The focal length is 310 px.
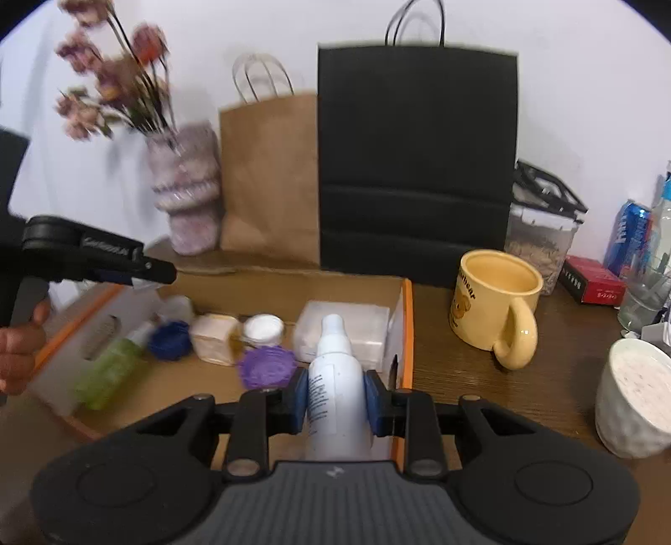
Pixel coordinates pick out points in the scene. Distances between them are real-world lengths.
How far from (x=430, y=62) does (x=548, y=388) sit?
38.3cm

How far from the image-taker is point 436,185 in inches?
13.89

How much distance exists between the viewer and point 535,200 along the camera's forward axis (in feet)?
1.066

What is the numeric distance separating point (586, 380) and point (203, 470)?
14.29 inches

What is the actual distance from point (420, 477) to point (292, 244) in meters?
0.456

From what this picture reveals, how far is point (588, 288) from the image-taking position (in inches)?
13.75

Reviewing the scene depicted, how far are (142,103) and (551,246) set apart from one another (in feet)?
2.175

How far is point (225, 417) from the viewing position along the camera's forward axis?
8.6 cm

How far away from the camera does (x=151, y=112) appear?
1.296ft

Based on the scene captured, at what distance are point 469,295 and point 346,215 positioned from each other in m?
0.202

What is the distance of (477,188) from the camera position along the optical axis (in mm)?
336

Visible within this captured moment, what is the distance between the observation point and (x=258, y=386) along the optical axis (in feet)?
0.840

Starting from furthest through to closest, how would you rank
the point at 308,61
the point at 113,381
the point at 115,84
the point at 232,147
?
the point at 232,147 > the point at 308,61 > the point at 115,84 > the point at 113,381

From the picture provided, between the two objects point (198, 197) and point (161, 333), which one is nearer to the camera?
point (161, 333)

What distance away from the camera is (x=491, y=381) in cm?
27.1

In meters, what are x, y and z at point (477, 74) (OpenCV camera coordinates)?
(0.161, -0.262, 0.262)

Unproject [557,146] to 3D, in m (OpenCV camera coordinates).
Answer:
(0.343, -0.242, 0.349)

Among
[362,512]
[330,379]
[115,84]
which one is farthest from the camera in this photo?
[115,84]

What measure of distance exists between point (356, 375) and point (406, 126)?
0.321 m

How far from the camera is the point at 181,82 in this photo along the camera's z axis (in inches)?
17.80

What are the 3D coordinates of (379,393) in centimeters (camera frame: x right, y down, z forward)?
(1.5, 3.2, 10.6)

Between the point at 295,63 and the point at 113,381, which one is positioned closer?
the point at 113,381

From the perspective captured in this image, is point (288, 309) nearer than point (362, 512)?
No
